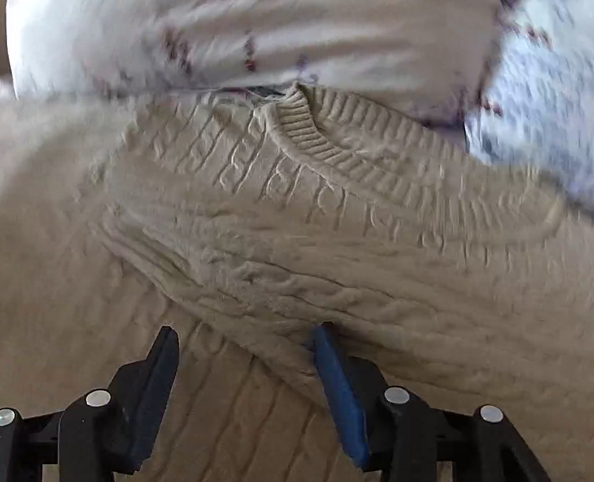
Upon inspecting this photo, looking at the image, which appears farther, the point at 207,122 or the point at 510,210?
the point at 207,122

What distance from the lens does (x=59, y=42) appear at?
202mm

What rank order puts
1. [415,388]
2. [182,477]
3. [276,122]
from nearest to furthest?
[182,477], [415,388], [276,122]

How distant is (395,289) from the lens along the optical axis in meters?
0.146

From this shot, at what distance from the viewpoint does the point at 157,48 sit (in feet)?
0.671

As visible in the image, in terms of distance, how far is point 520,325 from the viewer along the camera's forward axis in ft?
0.446

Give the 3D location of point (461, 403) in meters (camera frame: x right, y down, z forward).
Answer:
(0.069, 0.064, 0.111)

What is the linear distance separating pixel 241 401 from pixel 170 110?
21.8cm

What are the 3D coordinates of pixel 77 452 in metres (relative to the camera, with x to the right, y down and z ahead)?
(-0.043, 0.044, 0.047)

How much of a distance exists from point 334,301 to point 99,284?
106 mm

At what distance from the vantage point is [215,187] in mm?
179

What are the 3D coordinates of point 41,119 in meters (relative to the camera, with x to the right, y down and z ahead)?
(-0.248, -0.126, 0.244)

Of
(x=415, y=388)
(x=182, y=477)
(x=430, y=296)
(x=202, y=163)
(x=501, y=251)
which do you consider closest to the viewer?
(x=182, y=477)

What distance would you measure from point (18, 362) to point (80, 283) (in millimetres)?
50

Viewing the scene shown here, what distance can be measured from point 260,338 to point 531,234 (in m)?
0.177

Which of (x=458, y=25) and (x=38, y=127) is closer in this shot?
(x=458, y=25)

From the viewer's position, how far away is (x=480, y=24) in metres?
0.176

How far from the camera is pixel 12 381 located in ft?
0.308

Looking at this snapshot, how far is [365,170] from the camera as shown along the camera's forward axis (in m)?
0.201

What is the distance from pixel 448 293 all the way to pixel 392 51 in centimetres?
15.2

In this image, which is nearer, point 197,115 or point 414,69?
point 414,69

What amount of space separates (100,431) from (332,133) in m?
0.212

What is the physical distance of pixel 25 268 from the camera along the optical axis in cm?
13.1
